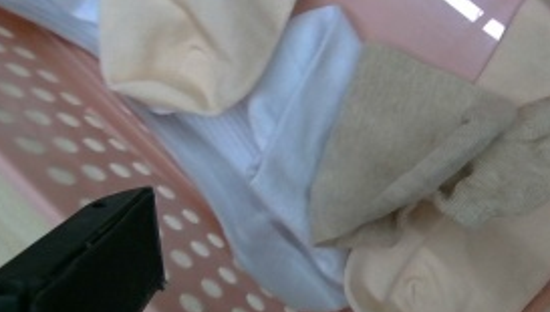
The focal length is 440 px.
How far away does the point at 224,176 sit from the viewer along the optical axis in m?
0.205

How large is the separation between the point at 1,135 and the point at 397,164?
0.131 m

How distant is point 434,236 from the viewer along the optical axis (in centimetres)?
18.4

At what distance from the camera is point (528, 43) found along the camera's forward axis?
177 mm

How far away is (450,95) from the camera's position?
0.544ft

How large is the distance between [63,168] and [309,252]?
0.099m

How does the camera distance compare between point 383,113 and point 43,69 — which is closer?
point 383,113

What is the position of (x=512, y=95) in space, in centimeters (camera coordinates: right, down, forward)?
(10.3, -2.6, 17.8)

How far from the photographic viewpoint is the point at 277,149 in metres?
0.168

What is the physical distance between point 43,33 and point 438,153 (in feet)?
0.658

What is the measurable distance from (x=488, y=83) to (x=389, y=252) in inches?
3.36

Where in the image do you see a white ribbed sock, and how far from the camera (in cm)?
(281, 105), 17.9 cm

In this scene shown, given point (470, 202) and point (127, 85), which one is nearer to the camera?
point (470, 202)

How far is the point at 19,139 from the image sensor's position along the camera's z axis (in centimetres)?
15.6

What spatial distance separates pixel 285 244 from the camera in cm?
19.8

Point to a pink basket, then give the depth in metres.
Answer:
[27,125], 0.166 metres

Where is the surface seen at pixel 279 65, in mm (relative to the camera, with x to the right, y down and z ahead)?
(2, -37, 183)

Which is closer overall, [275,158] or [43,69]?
[275,158]

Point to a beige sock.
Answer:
[432,145]

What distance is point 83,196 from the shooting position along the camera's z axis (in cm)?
15.3
